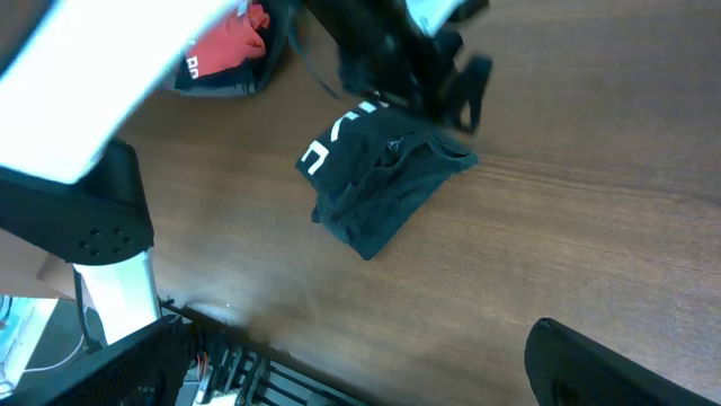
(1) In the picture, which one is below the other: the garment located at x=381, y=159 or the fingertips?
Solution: The fingertips
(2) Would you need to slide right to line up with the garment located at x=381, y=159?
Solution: Yes
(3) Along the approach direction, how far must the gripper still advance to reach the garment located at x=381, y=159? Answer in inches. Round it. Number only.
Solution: 17
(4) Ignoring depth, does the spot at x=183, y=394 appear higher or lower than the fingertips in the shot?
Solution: Lower
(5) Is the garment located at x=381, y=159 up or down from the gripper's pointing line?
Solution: down
